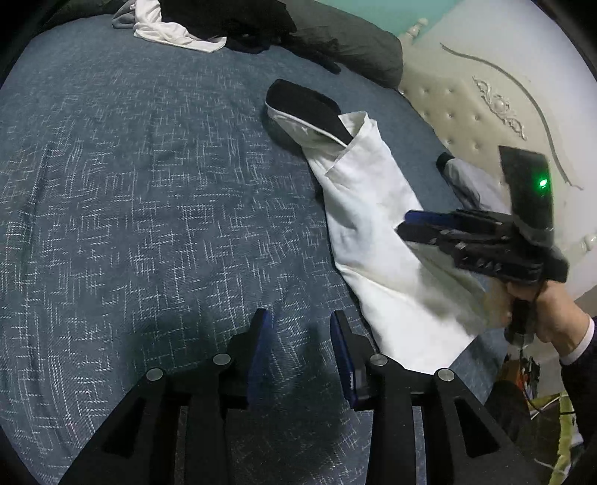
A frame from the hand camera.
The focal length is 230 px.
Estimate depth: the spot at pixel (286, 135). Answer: 0.223 m.
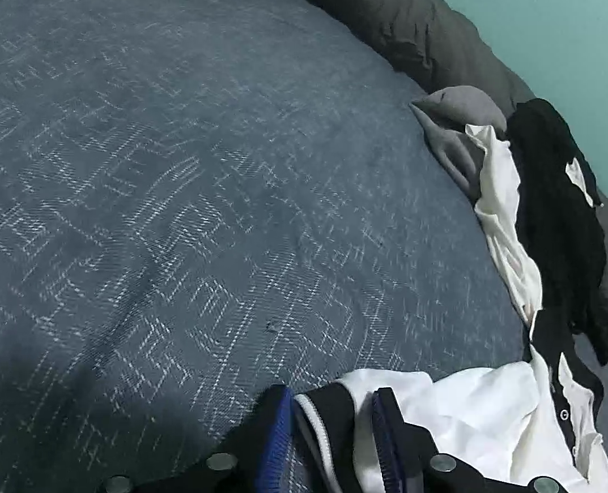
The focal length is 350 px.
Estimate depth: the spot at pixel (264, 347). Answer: 0.121 m.
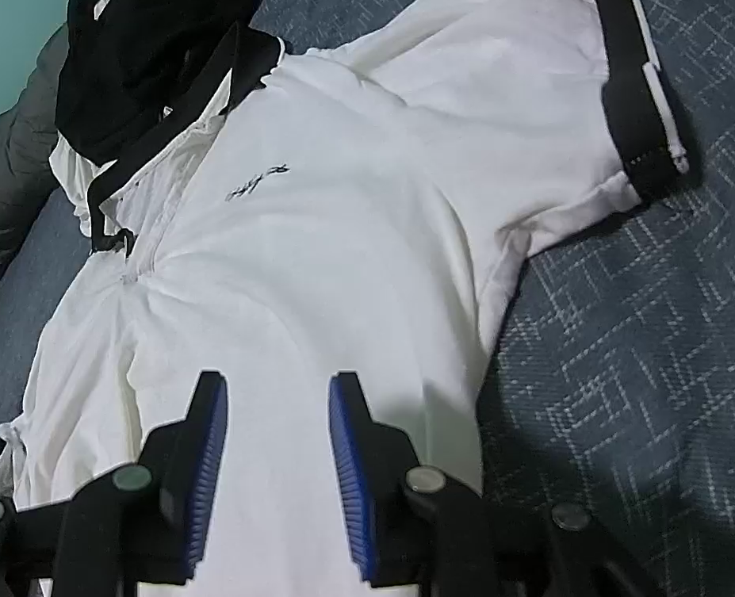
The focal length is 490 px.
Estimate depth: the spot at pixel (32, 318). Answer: 0.591 m.
